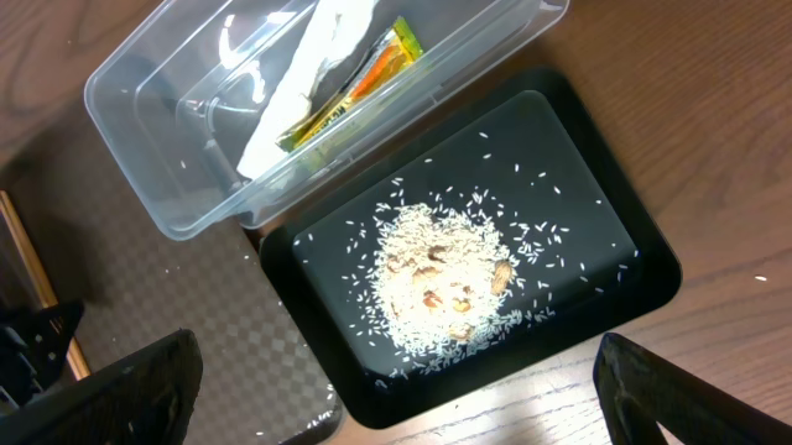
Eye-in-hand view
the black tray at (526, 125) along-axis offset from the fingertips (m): 0.237
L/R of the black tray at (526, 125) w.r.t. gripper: right
